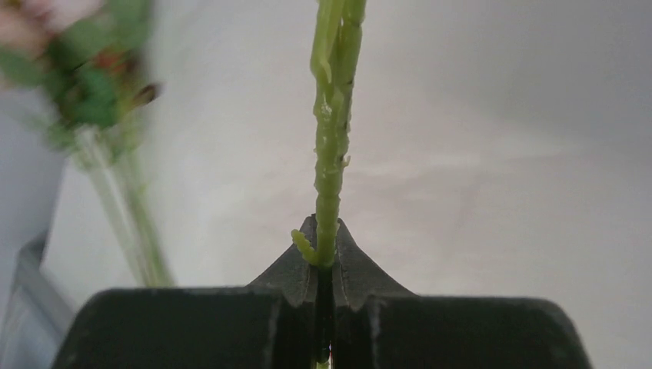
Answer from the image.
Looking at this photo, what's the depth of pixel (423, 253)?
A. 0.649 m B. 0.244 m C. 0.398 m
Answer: B
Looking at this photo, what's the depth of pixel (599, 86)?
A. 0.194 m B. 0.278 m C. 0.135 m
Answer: A
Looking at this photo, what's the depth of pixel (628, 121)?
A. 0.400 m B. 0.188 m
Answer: B
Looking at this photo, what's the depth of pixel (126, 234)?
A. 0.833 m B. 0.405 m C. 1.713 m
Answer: B
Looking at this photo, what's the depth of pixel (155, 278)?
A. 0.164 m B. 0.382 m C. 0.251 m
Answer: B
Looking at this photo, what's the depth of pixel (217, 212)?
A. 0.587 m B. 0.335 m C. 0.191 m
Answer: B
